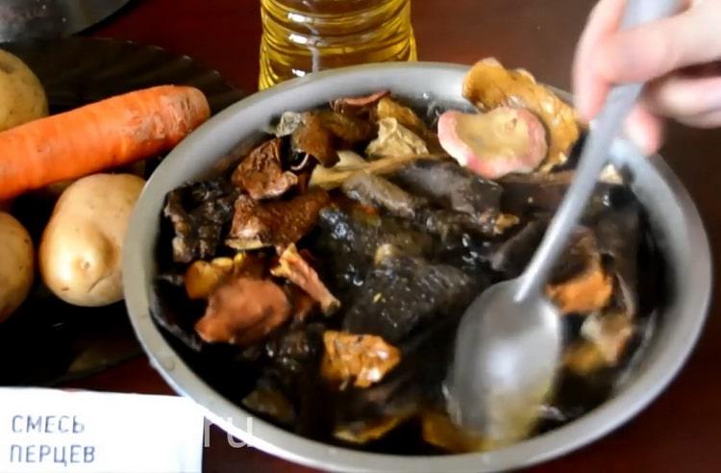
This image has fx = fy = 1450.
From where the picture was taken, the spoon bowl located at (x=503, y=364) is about 0.550 m away.
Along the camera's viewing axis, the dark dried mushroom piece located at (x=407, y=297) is 0.545 m out.
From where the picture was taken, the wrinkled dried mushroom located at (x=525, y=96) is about 0.618 m away.
